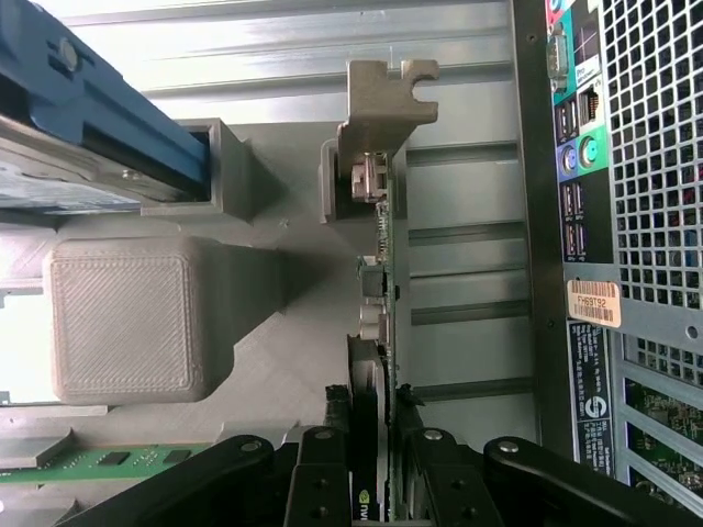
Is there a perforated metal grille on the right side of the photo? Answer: Yes, there is.
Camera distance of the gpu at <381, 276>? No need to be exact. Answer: That's 14 cm.
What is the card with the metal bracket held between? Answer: The card is held between the black jaws of the gripper.
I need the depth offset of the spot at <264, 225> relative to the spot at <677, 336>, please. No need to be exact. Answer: It's 8 cm deeper.
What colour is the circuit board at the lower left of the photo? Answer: The circuit board at the lower left is green.
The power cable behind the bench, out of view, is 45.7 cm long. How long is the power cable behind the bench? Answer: The power cable behind the bench is 45.7 cm long.
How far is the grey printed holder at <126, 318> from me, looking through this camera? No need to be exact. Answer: It's 7 cm away.
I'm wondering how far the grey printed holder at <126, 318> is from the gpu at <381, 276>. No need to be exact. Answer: Best guess: 9 cm.
